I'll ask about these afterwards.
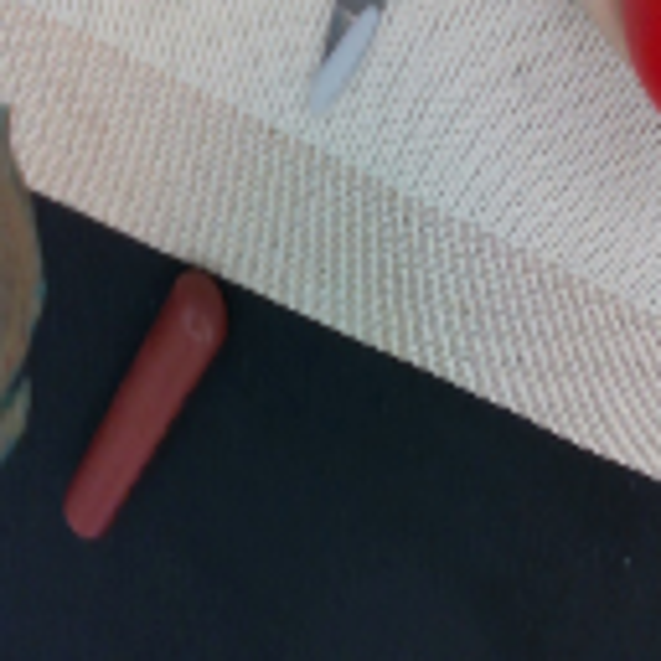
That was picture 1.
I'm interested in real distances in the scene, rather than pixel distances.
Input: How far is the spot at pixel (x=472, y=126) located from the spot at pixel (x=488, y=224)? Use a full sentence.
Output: The spot at pixel (x=488, y=224) lies at a distance from the spot at pixel (x=472, y=126) of about 2.2 centimetres.
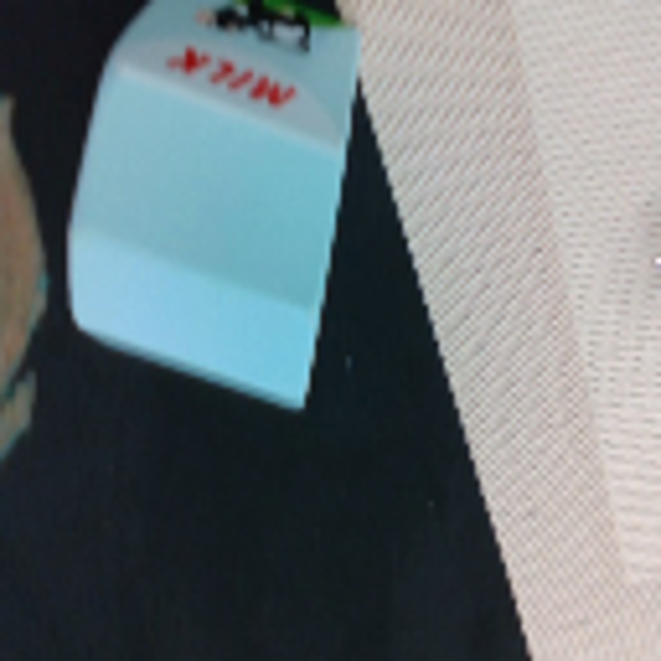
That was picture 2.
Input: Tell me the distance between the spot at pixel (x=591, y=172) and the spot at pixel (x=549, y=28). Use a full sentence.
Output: The straight-line distance between the spot at pixel (x=591, y=172) and the spot at pixel (x=549, y=28) is 3.3 centimetres.
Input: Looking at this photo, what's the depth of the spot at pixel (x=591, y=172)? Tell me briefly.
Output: The depth of the spot at pixel (x=591, y=172) is 17.4 centimetres.
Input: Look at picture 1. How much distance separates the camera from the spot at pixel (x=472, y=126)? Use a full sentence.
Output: From the look of it, the spot at pixel (x=472, y=126) is 16.0 centimetres from the camera.
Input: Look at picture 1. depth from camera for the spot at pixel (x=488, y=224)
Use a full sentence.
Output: The depth at the spot at pixel (x=488, y=224) is 17.3 centimetres.
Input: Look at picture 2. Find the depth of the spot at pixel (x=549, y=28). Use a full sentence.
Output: From where the picture was taken, the spot at pixel (x=549, y=28) is about 15.8 centimetres away.
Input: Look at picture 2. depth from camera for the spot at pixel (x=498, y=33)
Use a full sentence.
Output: The z-distance from the camera to the spot at pixel (x=498, y=33) is 15.8 centimetres.
